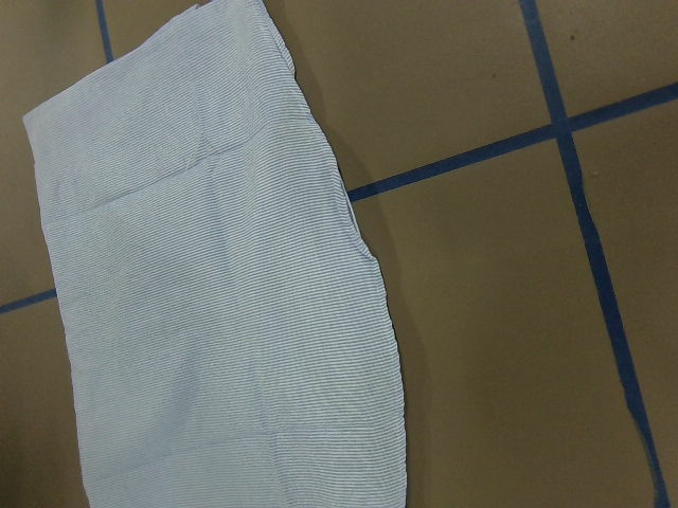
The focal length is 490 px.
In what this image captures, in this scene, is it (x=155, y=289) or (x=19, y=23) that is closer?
(x=155, y=289)

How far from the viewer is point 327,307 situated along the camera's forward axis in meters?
0.409

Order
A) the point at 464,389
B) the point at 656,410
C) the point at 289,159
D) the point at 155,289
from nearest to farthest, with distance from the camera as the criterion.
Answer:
1. the point at 656,410
2. the point at 464,389
3. the point at 289,159
4. the point at 155,289

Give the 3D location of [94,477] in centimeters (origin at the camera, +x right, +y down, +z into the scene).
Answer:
(-26.4, 24.2, 52.4)

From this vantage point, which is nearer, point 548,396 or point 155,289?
point 548,396

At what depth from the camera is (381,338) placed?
1.272ft

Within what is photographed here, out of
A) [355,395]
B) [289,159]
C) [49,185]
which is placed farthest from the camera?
[49,185]

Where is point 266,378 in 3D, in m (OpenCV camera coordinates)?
(-0.065, 0.111, 0.430)

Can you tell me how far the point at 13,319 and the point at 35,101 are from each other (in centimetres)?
26.3

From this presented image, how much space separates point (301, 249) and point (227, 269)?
0.076 meters

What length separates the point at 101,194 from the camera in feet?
1.741

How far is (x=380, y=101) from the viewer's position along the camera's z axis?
1.295ft

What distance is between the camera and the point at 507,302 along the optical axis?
1.165 ft

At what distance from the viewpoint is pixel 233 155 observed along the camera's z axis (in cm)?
45.7

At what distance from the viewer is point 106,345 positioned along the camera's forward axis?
0.516m

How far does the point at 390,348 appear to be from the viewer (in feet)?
1.264

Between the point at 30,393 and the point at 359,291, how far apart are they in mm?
446

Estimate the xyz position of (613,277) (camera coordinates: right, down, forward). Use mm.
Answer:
(183, 17, 327)

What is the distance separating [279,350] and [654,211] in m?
0.300

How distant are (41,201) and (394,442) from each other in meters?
0.479

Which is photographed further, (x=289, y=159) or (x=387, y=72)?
(x=289, y=159)

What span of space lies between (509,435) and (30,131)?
603 mm

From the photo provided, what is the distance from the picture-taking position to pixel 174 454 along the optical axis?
47.4cm
